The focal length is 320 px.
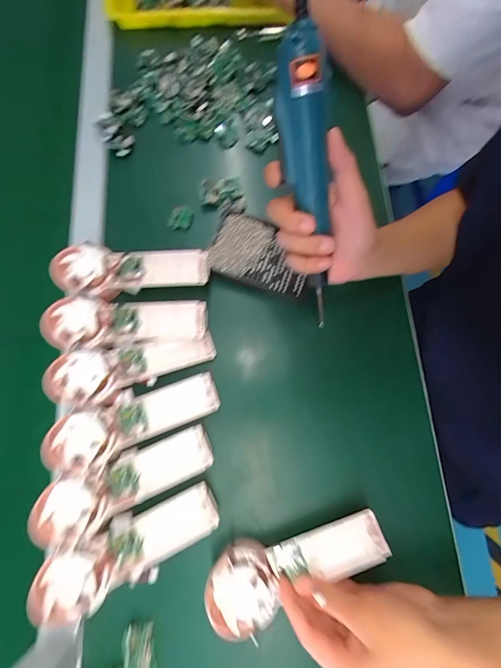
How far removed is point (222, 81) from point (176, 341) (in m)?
0.397

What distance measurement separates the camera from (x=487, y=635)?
24.2 centimetres

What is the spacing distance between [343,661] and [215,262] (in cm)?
40.3

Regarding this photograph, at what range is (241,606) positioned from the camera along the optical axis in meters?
0.292

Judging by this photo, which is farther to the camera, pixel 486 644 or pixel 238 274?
pixel 238 274

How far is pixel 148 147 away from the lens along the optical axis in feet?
1.533

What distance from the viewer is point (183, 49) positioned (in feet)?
1.634

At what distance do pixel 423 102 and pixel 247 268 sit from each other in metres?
0.371

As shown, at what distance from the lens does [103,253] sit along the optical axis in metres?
0.395

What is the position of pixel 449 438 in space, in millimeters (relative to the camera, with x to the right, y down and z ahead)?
(228, 120, 366)

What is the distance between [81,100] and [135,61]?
0.740ft

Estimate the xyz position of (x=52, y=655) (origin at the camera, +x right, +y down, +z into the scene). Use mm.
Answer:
(-181, 295, 293)

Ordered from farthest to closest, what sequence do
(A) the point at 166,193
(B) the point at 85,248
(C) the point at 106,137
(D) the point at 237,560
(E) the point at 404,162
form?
(E) the point at 404,162 > (A) the point at 166,193 > (C) the point at 106,137 > (B) the point at 85,248 > (D) the point at 237,560

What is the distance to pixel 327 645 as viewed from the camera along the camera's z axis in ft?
0.887

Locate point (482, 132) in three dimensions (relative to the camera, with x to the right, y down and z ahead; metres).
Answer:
(0.472, -0.410, 0.651)

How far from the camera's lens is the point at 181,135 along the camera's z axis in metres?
0.466

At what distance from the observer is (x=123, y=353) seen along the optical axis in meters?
0.371

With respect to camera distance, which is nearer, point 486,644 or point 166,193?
point 486,644

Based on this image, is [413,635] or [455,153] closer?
[413,635]

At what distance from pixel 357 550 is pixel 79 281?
16.58 inches

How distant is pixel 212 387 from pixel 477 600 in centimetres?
30.4

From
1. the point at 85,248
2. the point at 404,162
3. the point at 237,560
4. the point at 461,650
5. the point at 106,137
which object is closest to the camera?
the point at 461,650

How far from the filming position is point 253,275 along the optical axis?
1.341 ft
